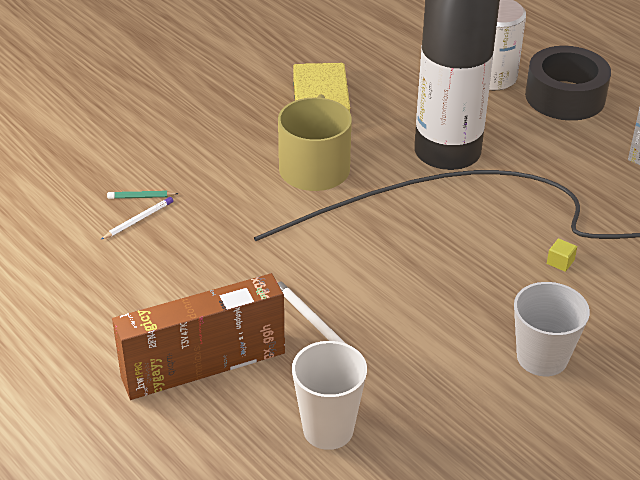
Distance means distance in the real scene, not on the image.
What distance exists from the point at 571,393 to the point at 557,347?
60 millimetres

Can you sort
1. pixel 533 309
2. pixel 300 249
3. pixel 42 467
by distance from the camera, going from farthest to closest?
pixel 300 249
pixel 533 309
pixel 42 467

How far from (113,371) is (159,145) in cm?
39.6

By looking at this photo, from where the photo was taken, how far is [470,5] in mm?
1413

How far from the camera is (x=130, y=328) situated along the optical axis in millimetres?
1230

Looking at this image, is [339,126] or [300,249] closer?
[300,249]

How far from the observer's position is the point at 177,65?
1.743 meters

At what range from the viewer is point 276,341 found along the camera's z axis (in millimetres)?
1311

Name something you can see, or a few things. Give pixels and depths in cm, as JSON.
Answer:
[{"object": "mug", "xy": [310, 155], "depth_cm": 149.9}, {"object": "box", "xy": [200, 335], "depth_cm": 125.8}]

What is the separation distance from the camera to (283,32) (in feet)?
5.936

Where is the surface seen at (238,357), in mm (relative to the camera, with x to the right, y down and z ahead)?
(-87, 125, 1303)

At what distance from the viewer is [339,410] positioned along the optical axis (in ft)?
3.879

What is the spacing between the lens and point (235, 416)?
1.264m

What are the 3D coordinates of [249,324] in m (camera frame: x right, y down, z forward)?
(-0.074, 0.088, 1.277)

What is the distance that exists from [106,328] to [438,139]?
484mm

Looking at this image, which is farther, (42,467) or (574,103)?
(574,103)

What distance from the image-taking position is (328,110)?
5.110 feet

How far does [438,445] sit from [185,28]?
2.760 ft
